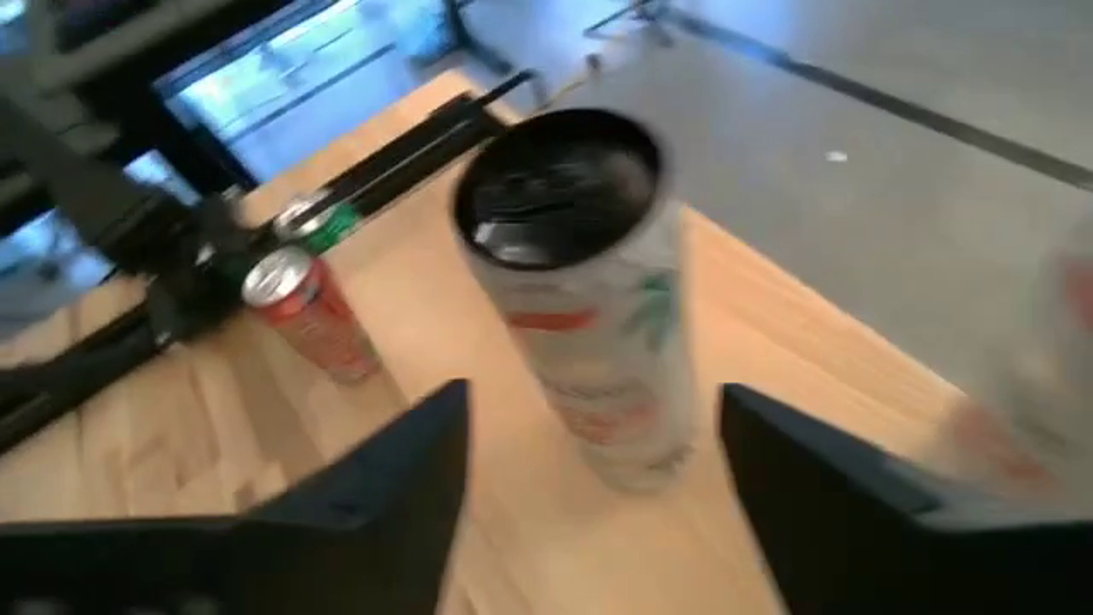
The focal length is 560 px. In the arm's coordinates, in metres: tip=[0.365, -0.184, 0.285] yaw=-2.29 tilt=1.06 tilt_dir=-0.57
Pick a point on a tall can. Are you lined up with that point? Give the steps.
Tall can: at (590, 291)
Where the gripper would land if lowered straight down: (677, 576)
Offset right in the image ~ -0.005 m
Offset up in the image ~ 0.037 m
Image right, in the arm's axes = (cos(yaw), sin(yaw)) = (cos(-2.29), sin(-2.29)) = (-0.659, -0.752)
Image up, in the arm's axes = (-sin(yaw), cos(yaw)) = (0.752, -0.659)
Move = offset right * image right + offset up * image up = -0.005 * (-0.659, -0.752) + 0.037 * (0.752, -0.659) = (0.031, -0.021) m
Goal = tip + move = (0.365, -0.184) + (0.031, -0.021) = (0.396, -0.205) m
Length of the move = sqrt(0.031**2 + (-0.021)**2) = 0.037 m
Lined up (within 0.02 m)? 0.037 >= 0.02, so no
